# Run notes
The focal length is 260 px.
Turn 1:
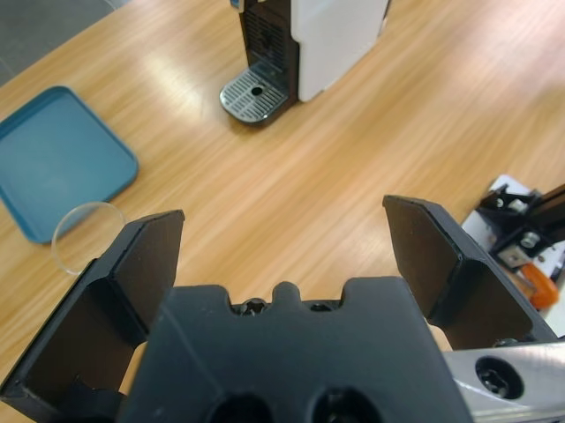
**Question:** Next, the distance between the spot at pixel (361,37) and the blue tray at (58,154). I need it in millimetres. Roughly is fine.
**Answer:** 471 millimeters

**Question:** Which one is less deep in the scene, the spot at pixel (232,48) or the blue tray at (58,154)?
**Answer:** The blue tray at (58,154) is closer to the camera.

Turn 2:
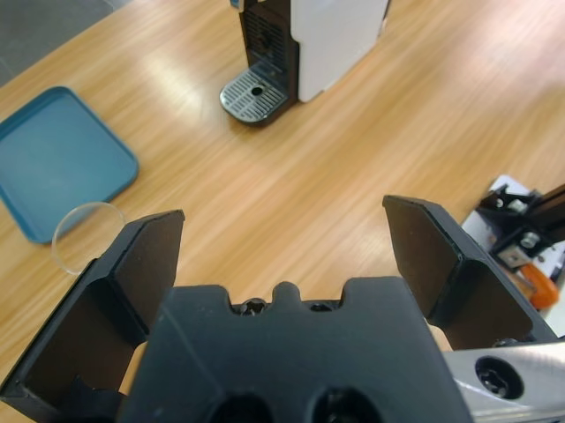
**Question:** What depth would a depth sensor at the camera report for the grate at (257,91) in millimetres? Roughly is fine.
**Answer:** That's 371 millimeters.

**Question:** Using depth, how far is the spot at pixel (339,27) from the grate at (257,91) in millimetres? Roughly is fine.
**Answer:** I get 130 millimeters.

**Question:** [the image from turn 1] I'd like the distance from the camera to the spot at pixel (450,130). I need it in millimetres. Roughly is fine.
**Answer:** I'd estimate 373 millimeters.

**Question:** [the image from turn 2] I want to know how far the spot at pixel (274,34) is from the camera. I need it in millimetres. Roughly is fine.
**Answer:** Somewhere near 300 millimeters.

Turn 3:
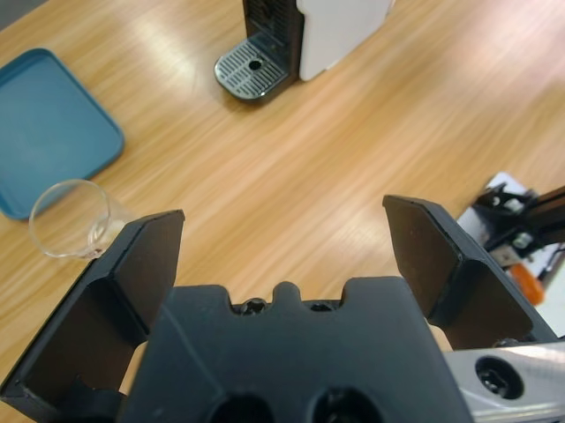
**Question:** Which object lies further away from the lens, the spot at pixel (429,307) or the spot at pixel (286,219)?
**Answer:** The spot at pixel (286,219).

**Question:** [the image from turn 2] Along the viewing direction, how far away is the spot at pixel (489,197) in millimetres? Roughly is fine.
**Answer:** I'd estimate 316 millimeters.

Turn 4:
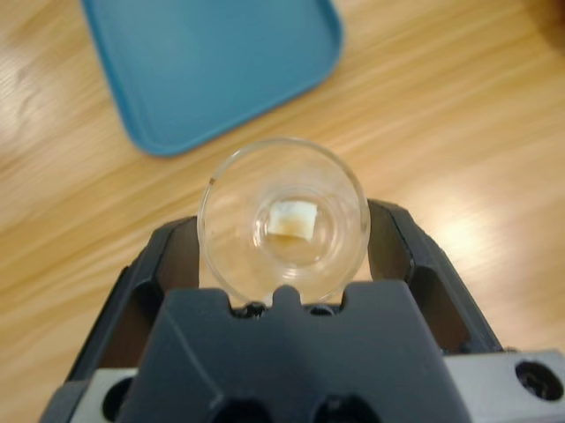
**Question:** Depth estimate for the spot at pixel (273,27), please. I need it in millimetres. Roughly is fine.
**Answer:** Maybe 188 millimeters.

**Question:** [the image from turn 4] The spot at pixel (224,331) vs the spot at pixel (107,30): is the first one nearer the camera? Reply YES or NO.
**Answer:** YES

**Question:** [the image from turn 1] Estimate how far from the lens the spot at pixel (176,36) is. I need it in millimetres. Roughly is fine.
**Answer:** Approximately 444 millimeters.

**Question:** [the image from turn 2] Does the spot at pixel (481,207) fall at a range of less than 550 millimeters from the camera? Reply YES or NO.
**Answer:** YES

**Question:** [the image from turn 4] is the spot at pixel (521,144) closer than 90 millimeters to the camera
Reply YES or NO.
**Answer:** NO

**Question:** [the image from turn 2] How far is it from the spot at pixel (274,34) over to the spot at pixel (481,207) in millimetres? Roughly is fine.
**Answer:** They're about 324 millimeters apart.

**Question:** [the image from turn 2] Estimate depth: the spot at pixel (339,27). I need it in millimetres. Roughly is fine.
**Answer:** Around 326 millimeters.

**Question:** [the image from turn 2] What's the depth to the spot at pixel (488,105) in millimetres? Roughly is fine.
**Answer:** Looks like 387 millimeters.

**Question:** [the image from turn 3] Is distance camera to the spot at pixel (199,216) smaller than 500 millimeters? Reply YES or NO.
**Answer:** YES

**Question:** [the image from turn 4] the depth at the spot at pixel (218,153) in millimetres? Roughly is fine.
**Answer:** Around 196 millimeters.

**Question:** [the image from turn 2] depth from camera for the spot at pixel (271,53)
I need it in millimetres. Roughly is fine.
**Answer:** 329 millimeters, roughly.

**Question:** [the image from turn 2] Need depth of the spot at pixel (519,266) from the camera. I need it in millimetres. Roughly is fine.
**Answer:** Approximately 294 millimeters.

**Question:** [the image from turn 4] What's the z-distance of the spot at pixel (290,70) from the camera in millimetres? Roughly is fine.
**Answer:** Roughly 186 millimeters.

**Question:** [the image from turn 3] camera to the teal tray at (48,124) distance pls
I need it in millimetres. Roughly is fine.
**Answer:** About 340 millimeters from the camera.

